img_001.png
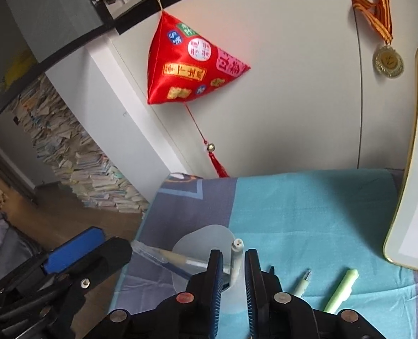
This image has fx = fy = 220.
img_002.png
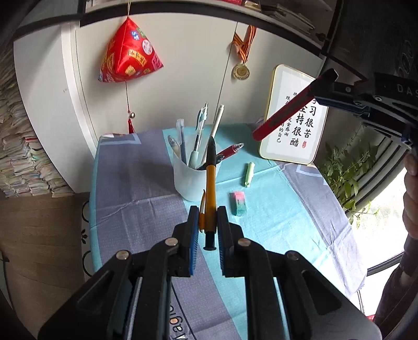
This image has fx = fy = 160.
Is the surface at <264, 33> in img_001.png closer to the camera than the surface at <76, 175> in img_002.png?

Yep

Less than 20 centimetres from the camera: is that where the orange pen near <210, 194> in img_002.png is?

Yep

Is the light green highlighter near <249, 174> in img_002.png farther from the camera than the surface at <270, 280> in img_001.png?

Yep

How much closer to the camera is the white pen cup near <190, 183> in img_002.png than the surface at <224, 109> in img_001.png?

27.4 centimetres

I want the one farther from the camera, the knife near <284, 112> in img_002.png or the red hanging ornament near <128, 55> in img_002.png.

The red hanging ornament

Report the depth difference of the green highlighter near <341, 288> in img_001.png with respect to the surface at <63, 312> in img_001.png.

10.5 centimetres

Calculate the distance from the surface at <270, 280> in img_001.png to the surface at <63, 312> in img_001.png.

9.8 centimetres

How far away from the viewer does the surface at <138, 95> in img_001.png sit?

56.0 centimetres

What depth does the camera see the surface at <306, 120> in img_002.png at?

35.0 centimetres

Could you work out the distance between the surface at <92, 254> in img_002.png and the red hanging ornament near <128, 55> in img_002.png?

40.8 centimetres

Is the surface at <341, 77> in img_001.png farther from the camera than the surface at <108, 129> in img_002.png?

Nope

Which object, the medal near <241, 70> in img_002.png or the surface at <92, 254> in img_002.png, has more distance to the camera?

The medal near <241, 70> in img_002.png

